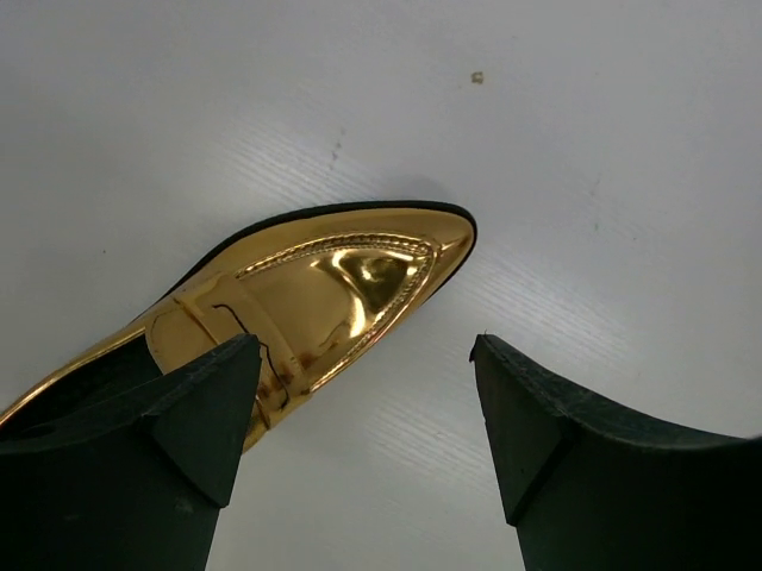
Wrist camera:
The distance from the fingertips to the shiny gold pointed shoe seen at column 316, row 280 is 10.9cm.
